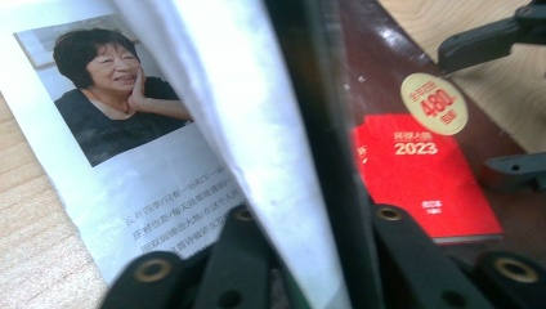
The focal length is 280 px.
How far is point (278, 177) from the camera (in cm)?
6.3
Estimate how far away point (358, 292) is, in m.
0.064
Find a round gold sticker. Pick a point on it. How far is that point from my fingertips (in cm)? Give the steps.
Where the fingertips would meet: pixel (296, 173), depth: about 11.4 cm
Round gold sticker: pixel (433, 99), depth: about 16.6 cm
Ahead = object depth - fingertip depth = 16.6 - 11.4 = 5.2 cm
Right of the fingertips: about 8.6 cm
Down from the fingertips: about -4.0 cm
Total distance = sqrt(ahead^2 + right^2 + down^2) = sqrt(5.2^2 + 8.6^2 + (-4.0)^2) = 10.8 cm
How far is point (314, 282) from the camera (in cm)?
6.1
